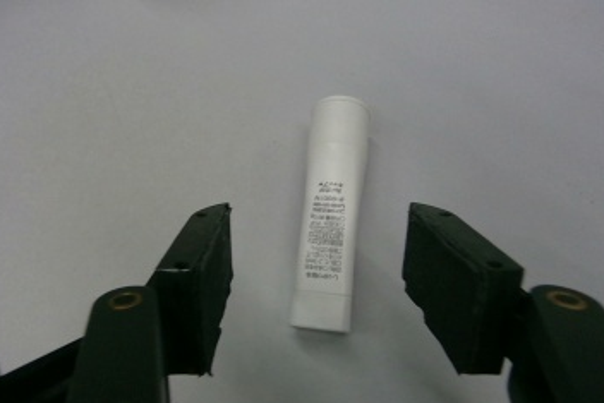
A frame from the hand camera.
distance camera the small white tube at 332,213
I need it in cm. 13.3 cm
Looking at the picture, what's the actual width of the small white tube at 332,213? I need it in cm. 2.0 cm
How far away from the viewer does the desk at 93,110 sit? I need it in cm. 19.5 cm
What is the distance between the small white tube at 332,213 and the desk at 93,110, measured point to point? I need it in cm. 14.2 cm
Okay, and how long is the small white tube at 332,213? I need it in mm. 87 mm
